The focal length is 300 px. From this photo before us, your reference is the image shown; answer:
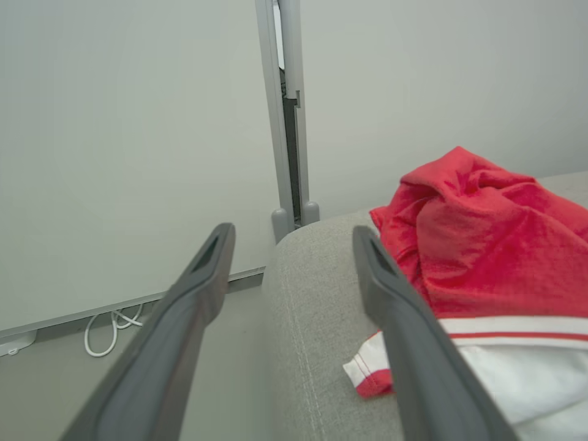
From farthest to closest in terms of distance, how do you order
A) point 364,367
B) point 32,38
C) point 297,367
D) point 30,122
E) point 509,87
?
point 509,87 > point 30,122 > point 32,38 > point 297,367 > point 364,367

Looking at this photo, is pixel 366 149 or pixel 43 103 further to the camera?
pixel 366 149

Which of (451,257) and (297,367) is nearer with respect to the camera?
(451,257)

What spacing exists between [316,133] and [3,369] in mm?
914

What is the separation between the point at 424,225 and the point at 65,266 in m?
0.736

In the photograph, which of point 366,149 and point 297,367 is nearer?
point 297,367

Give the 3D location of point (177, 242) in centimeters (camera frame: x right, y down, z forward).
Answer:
(-26.8, 5.0, 69.2)

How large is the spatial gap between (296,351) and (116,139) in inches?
19.95

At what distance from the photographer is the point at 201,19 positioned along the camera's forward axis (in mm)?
501

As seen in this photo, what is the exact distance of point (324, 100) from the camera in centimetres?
62.1

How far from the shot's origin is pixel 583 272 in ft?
0.577

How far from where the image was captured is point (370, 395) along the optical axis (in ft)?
0.716

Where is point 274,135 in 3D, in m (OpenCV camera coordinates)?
(-0.041, -0.181, 0.633)

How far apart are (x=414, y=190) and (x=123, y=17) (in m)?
0.531

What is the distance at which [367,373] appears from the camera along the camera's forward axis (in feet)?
0.725

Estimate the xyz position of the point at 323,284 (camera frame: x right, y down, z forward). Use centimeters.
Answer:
(3.3, 7.2, 34.0)

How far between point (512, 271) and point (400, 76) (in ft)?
1.834

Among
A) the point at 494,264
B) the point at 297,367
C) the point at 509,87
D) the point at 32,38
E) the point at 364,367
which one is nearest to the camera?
the point at 494,264

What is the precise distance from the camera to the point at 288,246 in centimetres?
43.4

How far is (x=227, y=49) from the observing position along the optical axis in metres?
0.534

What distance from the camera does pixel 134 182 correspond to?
600 mm

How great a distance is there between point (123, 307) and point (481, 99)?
1.008 m

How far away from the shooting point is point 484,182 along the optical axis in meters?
0.229
